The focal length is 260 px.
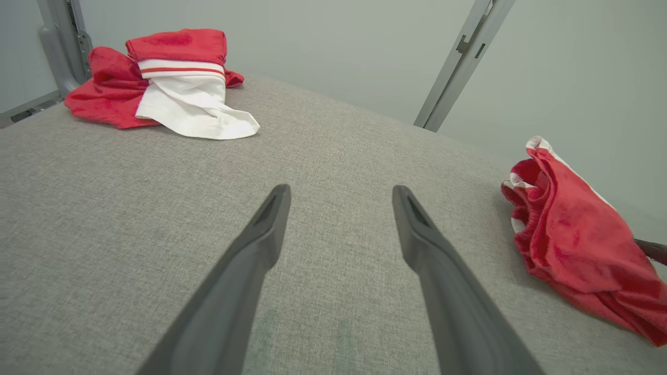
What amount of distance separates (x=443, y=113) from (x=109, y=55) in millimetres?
709

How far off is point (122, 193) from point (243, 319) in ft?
0.590

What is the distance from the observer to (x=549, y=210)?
0.694 ft

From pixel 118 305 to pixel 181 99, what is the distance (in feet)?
0.645

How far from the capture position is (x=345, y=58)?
2.119ft

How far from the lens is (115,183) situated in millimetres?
188

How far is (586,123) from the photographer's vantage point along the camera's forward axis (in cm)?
67.6

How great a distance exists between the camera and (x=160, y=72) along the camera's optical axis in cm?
23.9

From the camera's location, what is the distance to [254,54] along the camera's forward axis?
662 millimetres

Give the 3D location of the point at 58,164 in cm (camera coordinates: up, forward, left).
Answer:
(1.2, 18.8, 21.7)

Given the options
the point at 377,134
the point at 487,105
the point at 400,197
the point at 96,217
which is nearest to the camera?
the point at 400,197

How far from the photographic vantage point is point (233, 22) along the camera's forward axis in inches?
24.45

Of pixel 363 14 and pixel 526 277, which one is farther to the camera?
pixel 363 14

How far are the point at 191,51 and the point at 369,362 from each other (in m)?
0.329

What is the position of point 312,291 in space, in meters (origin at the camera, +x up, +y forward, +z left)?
(-0.075, 0.168, 0.014)

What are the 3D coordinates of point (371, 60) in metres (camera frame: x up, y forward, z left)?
(0.305, 0.642, -0.096)

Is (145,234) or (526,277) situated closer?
(145,234)

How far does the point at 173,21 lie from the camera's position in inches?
24.79

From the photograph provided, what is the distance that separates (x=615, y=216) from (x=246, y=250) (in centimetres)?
33.2

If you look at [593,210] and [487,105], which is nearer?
[593,210]

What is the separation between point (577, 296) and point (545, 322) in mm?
41

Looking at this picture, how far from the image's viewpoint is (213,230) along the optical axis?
0.594 feet

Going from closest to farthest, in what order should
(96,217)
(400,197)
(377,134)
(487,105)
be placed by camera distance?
1. (400,197)
2. (96,217)
3. (377,134)
4. (487,105)
